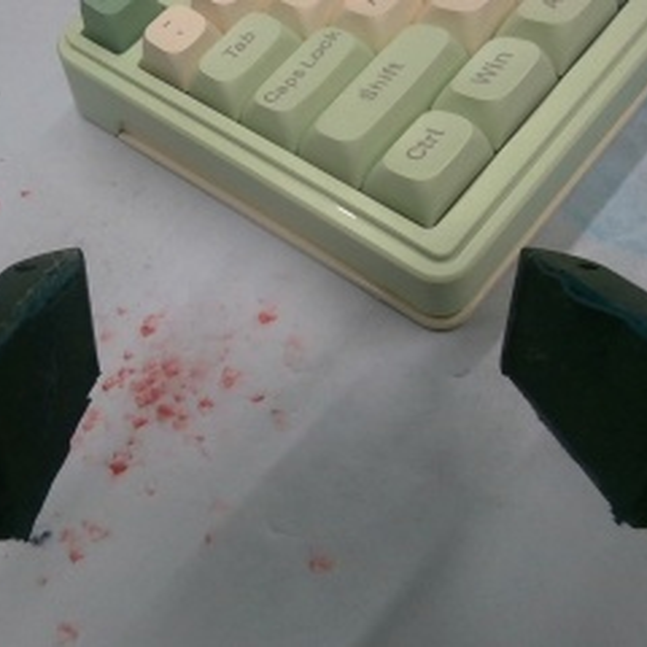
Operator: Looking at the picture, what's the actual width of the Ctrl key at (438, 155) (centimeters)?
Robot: Approx. 2.2 cm.
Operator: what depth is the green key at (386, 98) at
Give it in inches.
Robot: Approx. 5.0 in.
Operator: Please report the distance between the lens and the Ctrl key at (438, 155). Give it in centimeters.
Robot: Approx. 11.7 cm.
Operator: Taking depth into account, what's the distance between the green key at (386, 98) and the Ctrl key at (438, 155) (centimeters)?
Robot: Approx. 1.9 cm.
